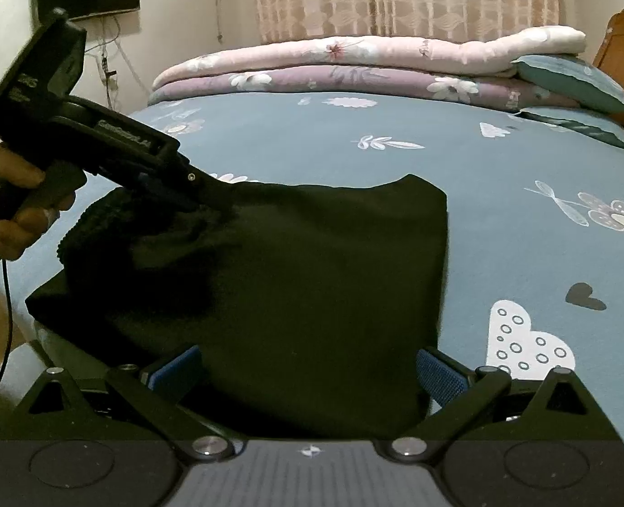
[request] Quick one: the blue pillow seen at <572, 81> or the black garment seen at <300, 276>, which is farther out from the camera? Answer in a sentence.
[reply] As for the black garment seen at <300, 276> and the blue pillow seen at <572, 81>, the farther away is the blue pillow.
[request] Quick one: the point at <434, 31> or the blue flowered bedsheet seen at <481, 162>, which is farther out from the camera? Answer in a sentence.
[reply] As for the blue flowered bedsheet seen at <481, 162> and the point at <434, 31>, the farther away is the point at <434, 31>.
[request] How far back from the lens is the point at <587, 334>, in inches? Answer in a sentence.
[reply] The point at <587, 334> is at a depth of 7 in.
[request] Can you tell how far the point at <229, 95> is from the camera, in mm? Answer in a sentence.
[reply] The point at <229, 95> has a depth from the camera of 1142 mm.
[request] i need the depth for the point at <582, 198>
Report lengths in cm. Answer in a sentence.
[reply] Seen from the camera, the point at <582, 198> lies at a depth of 36 cm.
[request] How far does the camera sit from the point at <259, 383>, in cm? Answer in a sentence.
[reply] Seen from the camera, the point at <259, 383> lies at a depth of 17 cm.
